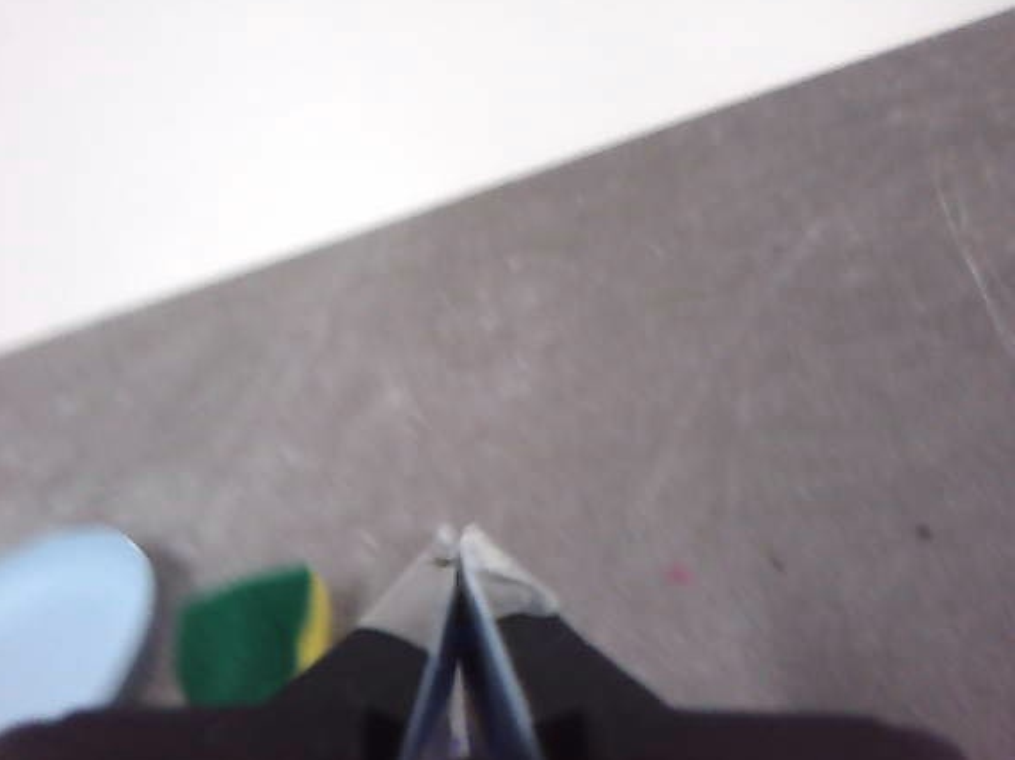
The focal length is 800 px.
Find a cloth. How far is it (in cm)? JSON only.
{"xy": [249, 633], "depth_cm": 33.5}
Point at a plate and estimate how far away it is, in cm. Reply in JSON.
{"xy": [13, 659], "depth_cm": 43.1}
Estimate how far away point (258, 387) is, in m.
0.61
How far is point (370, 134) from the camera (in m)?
0.76
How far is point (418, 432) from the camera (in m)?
0.48
